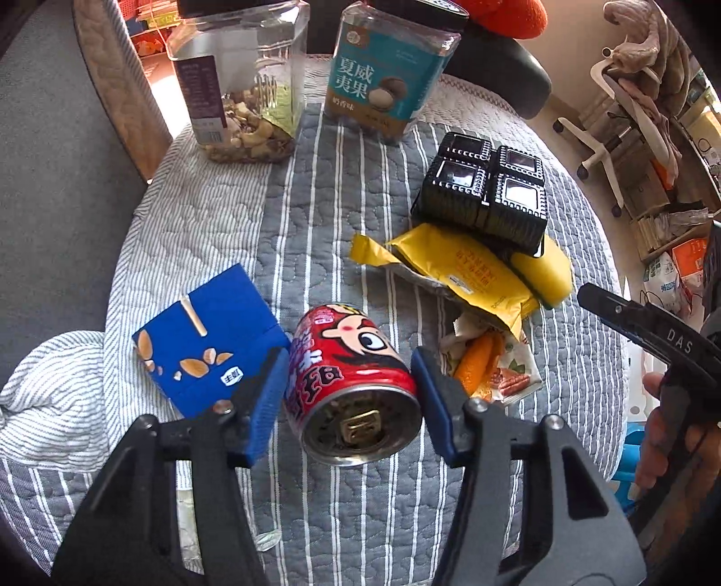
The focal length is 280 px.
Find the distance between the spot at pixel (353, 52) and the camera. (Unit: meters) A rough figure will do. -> Estimated at 0.17 m.
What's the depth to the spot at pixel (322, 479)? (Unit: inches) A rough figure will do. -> Maybe 6 in.
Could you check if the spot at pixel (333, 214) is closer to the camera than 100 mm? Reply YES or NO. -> NO.
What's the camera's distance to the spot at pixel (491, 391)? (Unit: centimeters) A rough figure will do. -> Estimated at 18 cm.
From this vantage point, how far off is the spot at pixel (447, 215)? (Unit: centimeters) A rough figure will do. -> Roughly 21 cm from the viewpoint.
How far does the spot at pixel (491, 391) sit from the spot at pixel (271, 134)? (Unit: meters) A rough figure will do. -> My estimate is 0.28 m.
